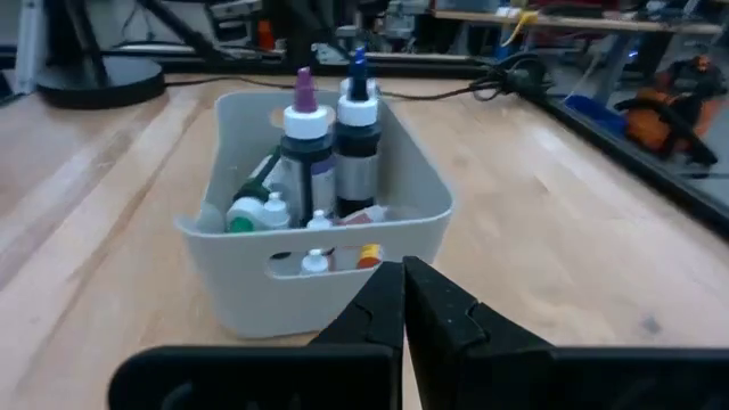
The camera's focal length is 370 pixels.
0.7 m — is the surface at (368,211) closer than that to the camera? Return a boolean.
True
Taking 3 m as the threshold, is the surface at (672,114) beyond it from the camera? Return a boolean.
False
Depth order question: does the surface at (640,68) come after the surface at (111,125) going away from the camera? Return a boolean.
True
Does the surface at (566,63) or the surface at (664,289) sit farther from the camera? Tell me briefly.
The farther one is the surface at (566,63).
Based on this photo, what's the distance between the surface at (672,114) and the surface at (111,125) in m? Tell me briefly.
Roughly 2.745 m.
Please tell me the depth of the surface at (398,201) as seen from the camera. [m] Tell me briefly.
Maybe 0.278 m.
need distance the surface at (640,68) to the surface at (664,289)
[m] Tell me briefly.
It's about 3.928 m.
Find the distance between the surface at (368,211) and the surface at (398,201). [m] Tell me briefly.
roughly 0.024 m
